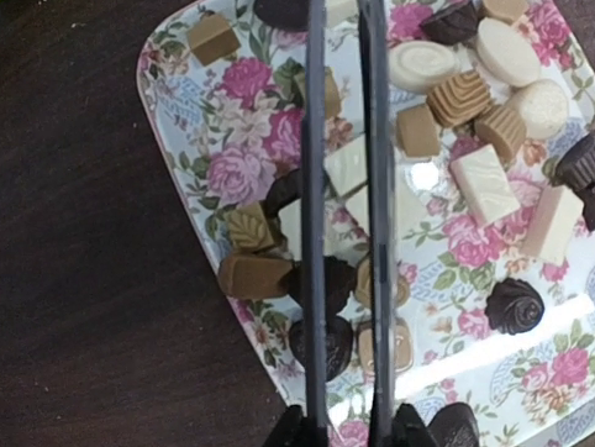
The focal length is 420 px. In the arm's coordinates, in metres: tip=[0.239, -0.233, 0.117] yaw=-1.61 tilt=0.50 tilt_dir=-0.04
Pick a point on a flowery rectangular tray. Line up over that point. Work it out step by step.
Flowery rectangular tray: at (541, 387)
Going straight down, the gripper lands at: (349, 338)
Gap right in the image ≈ 0.102 m
Gap up in the image ≈ -0.035 m
Image right, in the arm's axes = (cos(yaw), sin(yaw)) = (cos(-1.61), sin(-1.61)) = (-0.039, -0.999)
Image up, in the arm's axes = (-sin(yaw), cos(yaw)) = (0.999, -0.039)
Move = gap right × image right + gap up × image up = 0.102 × (-0.039, -0.999) + (-0.035) × (0.999, -0.039) = (-0.039, -0.101) m
New position = tip + move = (0.239, -0.233) + (-0.039, -0.101) = (0.200, -0.334) m
Distance to move = √((-0.039)² + (-0.101)²) = 0.108 m
Lined up already (within 0.02 m)? 0.108 ≥ 0.02, so no
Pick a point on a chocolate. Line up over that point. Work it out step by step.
Chocolate: at (514, 306)
Going straight down, the gripper lands at: (349, 338)
Gap right in the image ≈ 0.076 m
Gap up in the image ≈ 0.014 m
Image right, in the arm's axes = (cos(yaw), sin(yaw)) = (cos(-1.61), sin(-1.61)) = (-0.039, -0.999)
Image up, in the arm's axes = (-sin(yaw), cos(yaw)) = (0.999, -0.039)
Move = gap right × image right + gap up × image up = 0.076 × (-0.039, -0.999) + 0.014 × (0.999, -0.039) = (0.011, -0.076) m
New position = tip + move = (0.239, -0.233) + (0.011, -0.076) = (0.250, -0.309) m
Distance to move = √(0.011² + (-0.076)²) = 0.077 m
Lined up already (within 0.02 m)? 0.077 ≥ 0.02, so no
